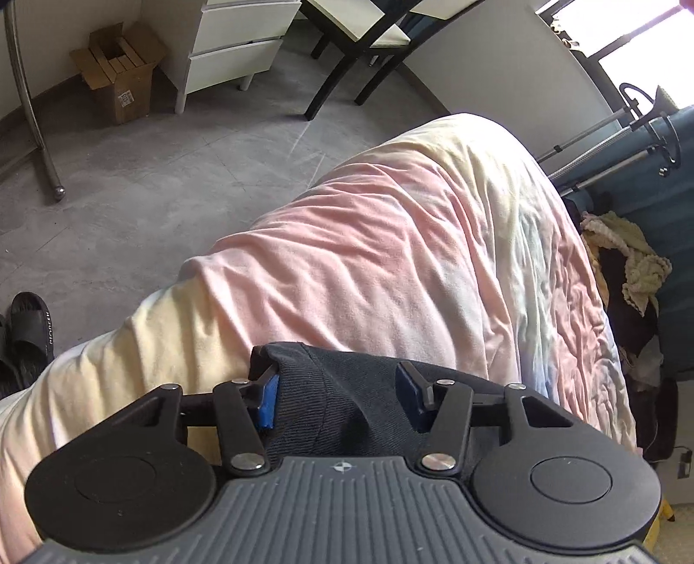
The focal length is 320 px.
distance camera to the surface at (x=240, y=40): 67.8 cm
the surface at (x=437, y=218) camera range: 31.7 cm
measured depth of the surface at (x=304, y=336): 22.0 cm
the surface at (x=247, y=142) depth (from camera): 94.0 cm
